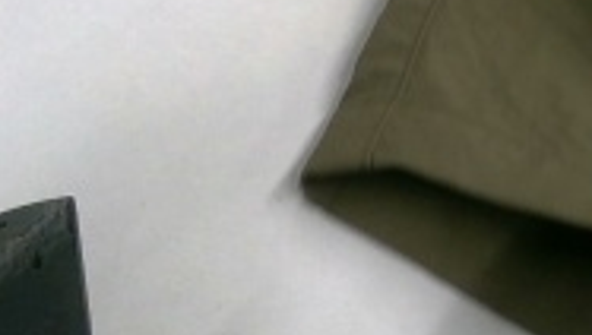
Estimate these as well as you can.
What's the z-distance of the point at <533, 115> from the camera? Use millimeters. The depth is 167 millimeters.
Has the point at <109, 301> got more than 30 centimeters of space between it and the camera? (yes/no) No.
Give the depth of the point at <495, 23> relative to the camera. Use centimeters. 18.0 centimeters or so.
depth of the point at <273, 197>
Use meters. 0.152 meters from the camera.
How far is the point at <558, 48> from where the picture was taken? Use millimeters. About 177 millimeters from the camera.
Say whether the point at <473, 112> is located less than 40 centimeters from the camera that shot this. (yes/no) Yes.
